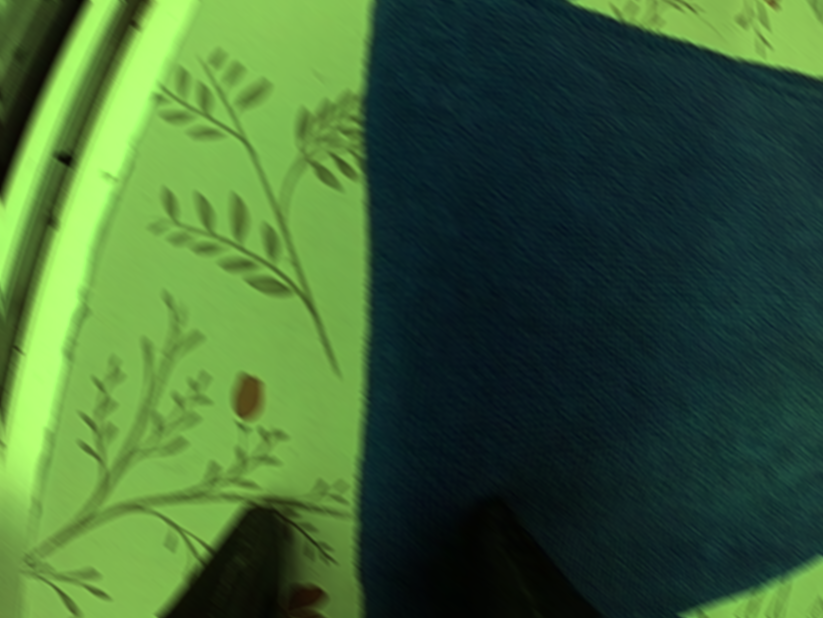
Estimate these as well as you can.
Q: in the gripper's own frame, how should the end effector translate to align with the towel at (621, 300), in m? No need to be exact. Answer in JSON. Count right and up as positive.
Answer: {"right_m": 0.05, "up_m": 0.04}
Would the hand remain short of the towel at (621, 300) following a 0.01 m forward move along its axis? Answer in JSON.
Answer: {"answer": true}
